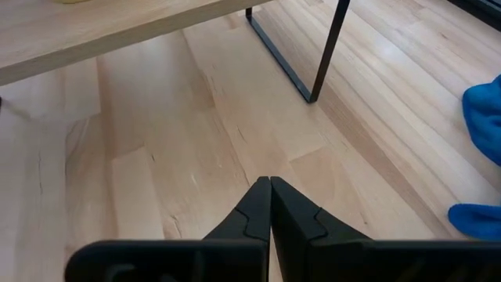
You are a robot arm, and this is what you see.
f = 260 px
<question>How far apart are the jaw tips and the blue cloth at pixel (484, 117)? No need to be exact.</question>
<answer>roughly 275 millimeters</answer>
